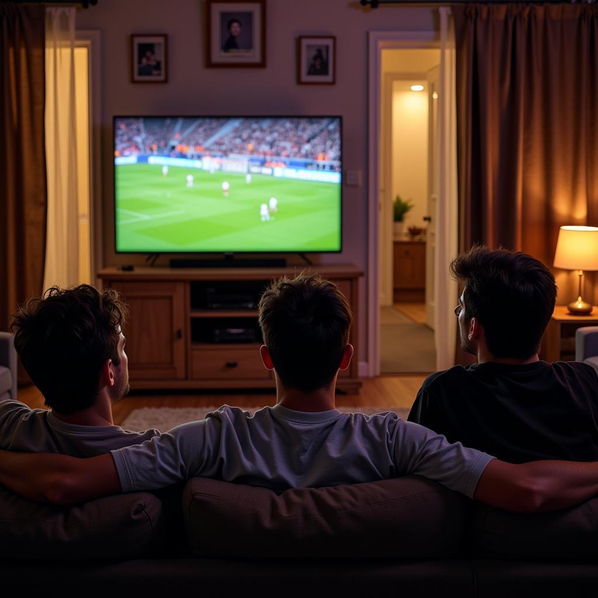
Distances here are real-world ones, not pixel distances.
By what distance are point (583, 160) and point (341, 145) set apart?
1.55m

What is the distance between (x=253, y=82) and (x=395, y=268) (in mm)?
3999

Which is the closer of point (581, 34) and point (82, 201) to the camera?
point (581, 34)

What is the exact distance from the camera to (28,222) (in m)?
5.03

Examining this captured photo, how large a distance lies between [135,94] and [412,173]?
454cm

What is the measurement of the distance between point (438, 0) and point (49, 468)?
4.64 meters

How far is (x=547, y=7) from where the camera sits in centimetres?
496

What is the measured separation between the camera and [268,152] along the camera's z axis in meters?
5.02

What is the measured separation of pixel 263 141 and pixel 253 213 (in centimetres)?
46

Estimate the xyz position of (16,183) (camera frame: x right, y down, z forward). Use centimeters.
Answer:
(-179, -74, 502)

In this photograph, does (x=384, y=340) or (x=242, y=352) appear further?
(x=384, y=340)

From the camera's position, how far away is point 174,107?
202 inches

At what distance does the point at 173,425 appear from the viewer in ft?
13.3

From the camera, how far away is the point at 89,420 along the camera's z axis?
128 cm

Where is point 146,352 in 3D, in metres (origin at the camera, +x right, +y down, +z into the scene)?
(-0.92, 0.32, 4.80)

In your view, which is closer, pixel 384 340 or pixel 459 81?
pixel 459 81

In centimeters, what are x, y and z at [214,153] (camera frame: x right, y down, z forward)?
(-54, -92, 501)

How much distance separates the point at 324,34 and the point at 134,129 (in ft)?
4.50

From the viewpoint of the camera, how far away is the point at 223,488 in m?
1.12

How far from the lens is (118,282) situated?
4742 mm

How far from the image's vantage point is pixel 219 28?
16.5ft
